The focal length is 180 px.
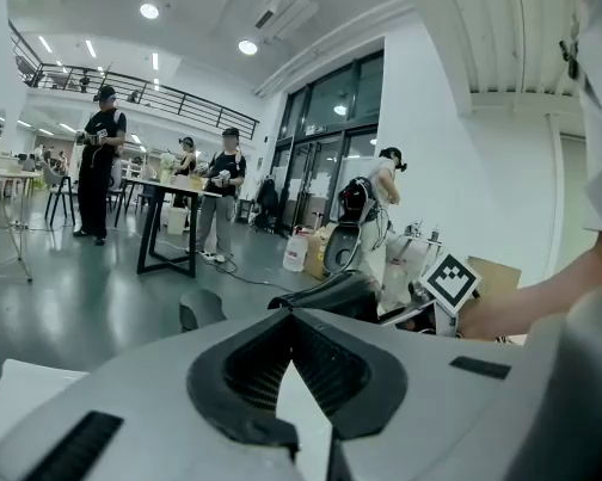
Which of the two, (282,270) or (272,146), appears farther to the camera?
(272,146)

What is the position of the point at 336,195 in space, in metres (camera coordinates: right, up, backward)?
(0.704, 0.891, -3.436)

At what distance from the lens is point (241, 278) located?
5.612ft

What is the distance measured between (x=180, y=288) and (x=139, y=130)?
6.128m

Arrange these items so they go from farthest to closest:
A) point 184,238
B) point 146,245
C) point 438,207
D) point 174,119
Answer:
point 174,119 → point 184,238 → point 438,207 → point 146,245

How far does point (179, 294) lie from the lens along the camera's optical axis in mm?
1129

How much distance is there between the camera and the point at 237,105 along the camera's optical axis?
16.351 feet

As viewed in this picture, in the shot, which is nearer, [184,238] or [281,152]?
[184,238]

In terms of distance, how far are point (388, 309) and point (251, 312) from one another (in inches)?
51.05

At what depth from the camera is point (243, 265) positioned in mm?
2058

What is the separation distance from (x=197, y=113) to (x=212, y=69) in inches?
67.53

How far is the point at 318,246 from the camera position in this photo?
7.330 feet

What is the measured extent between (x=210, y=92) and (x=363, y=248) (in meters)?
6.681

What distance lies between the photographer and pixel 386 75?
7.140ft

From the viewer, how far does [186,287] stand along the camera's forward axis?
124.9 centimetres

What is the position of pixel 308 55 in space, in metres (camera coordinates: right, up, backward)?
(0.302, 4.784, -3.249)

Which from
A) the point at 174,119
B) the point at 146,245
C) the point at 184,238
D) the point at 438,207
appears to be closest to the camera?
the point at 146,245

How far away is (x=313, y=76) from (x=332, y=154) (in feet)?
9.065

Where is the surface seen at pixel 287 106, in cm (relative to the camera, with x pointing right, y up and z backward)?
(-39.7, 440.3, -493.5)

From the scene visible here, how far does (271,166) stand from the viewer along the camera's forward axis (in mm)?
5256

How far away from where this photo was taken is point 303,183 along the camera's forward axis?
13.260 feet

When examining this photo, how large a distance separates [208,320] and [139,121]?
6609 millimetres

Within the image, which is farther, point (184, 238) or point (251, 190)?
point (251, 190)
